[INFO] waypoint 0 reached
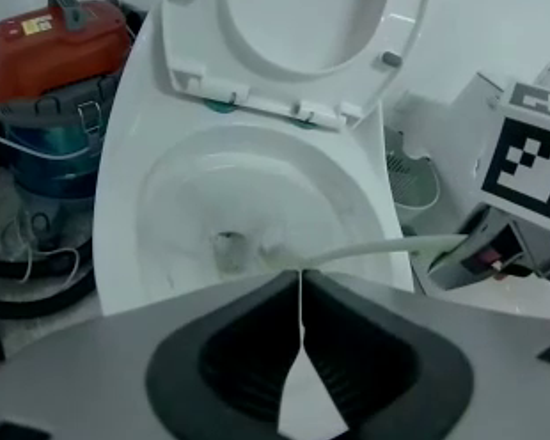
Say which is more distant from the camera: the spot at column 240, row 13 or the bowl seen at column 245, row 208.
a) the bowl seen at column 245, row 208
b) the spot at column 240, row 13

a)

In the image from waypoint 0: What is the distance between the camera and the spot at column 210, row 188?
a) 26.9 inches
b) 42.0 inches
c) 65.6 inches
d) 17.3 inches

d)

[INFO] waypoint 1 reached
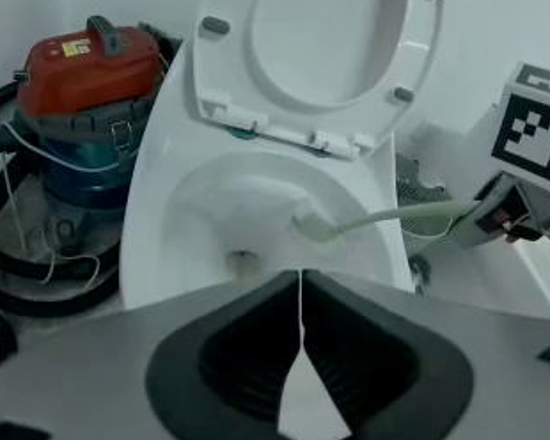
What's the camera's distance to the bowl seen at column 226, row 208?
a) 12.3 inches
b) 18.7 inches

b)

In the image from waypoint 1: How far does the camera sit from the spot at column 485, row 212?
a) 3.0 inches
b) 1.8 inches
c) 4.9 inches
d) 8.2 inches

d)

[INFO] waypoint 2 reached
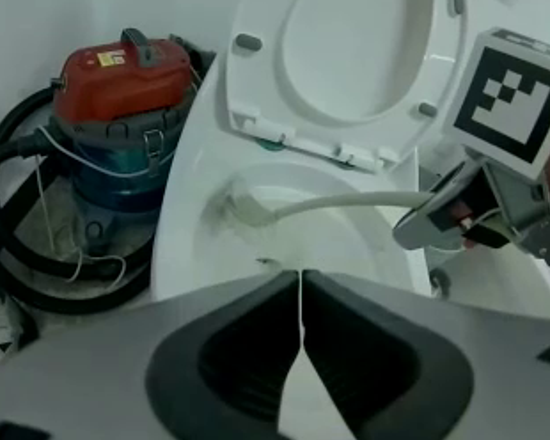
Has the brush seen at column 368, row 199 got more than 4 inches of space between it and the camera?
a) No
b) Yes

b)

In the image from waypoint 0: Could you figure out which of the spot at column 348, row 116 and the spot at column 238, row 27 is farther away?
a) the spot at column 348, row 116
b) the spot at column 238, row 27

a)

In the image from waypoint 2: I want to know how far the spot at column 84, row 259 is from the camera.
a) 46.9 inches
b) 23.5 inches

b)

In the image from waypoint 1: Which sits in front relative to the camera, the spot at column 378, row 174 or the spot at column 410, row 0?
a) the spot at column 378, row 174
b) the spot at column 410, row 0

b)

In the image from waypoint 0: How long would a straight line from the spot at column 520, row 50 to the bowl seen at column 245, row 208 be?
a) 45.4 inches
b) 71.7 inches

a)

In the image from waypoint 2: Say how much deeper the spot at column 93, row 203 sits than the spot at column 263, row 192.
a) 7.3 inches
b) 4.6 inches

b)

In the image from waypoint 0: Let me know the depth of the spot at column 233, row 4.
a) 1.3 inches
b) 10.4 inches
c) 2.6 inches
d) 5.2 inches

b)

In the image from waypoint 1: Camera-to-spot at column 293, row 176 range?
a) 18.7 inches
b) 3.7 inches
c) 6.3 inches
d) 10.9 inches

a)

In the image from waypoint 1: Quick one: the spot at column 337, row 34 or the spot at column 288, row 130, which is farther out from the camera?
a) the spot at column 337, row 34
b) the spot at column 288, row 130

b)

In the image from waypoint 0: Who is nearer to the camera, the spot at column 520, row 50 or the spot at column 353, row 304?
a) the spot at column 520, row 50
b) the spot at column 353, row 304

b)

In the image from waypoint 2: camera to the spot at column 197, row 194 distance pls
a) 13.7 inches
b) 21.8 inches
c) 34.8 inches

a)

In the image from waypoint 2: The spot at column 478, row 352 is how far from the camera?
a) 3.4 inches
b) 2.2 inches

b)

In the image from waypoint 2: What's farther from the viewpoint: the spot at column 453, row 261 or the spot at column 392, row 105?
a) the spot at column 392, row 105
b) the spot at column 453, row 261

b)

